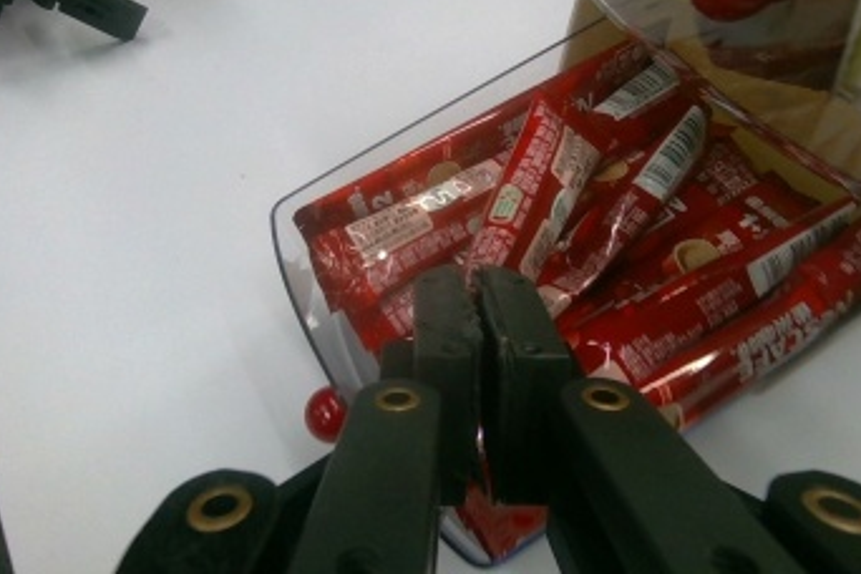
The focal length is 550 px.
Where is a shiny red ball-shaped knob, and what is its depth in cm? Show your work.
Position in the image: (326, 406)
Edges: (317, 436), (333, 388)
Apparent span = √((333 - 317)² + (436 - 388)²) = 51 px
True span ≈ 1.5 cm
Depth = focal length × true span / apparent span = 550 × 1.5 / 51 = 16.2 cm
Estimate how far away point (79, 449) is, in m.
0.191
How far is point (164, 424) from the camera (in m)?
0.195
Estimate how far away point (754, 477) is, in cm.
18.5
